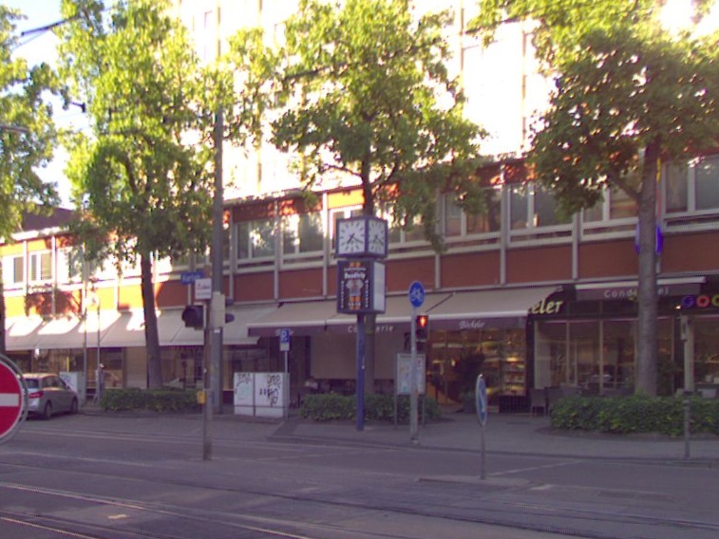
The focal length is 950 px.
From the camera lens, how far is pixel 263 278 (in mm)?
36324

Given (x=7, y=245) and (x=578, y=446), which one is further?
(x=7, y=245)

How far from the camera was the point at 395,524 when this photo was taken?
30.7 ft

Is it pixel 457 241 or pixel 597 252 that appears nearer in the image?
pixel 597 252

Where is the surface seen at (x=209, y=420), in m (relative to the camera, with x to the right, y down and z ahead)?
(-5.05, 4.98, 31.54)

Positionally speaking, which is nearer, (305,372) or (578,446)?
(578,446)

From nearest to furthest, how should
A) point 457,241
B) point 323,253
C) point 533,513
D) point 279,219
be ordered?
1. point 533,513
2. point 457,241
3. point 279,219
4. point 323,253

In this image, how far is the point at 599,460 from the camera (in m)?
19.3

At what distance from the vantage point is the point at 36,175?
42.2 meters

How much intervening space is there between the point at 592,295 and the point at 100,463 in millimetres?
18089

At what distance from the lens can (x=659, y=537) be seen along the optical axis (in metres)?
9.06

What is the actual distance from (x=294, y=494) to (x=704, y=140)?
53.3 feet

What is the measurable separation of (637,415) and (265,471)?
1086cm

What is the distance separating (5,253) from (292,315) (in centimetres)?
1905

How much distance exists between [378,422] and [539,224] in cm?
824

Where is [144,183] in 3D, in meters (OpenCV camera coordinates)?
(-7.25, -2.87, 31.79)

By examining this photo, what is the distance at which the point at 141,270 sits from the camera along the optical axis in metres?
33.8

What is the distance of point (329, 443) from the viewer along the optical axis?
22.3 metres

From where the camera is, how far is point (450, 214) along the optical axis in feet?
106

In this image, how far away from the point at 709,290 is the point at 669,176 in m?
3.55

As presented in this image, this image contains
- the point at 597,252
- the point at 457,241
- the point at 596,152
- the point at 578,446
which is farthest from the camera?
the point at 457,241

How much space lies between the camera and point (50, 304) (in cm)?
4335

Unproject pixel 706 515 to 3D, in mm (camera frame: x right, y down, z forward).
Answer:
(3600, 2559, 10680)
